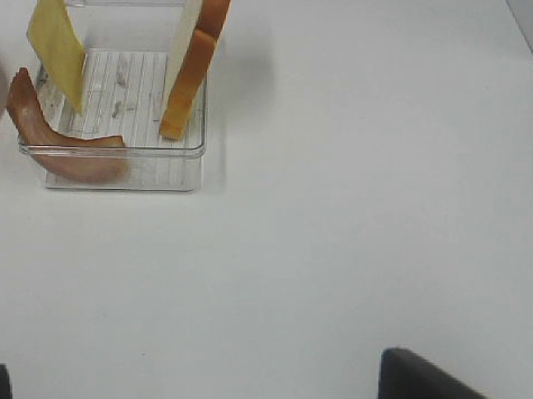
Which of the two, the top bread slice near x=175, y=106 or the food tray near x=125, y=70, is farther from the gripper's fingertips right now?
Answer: the food tray
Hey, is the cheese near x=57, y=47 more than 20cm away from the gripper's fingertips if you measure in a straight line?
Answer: yep
